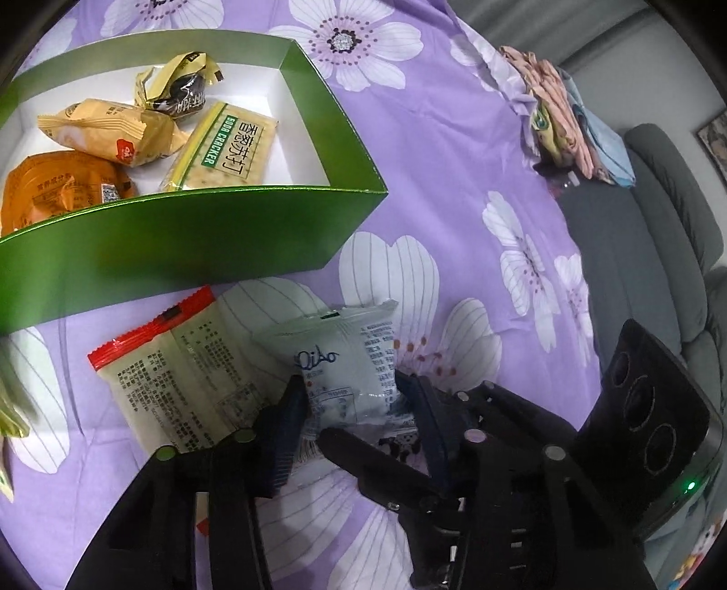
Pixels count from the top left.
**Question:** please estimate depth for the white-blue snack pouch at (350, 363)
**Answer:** 0.104 m

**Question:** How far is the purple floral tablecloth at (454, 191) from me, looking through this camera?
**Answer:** 0.287 m

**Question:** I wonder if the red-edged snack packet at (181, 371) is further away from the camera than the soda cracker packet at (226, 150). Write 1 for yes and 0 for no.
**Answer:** 0

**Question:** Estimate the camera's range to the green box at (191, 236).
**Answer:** 0.083 m

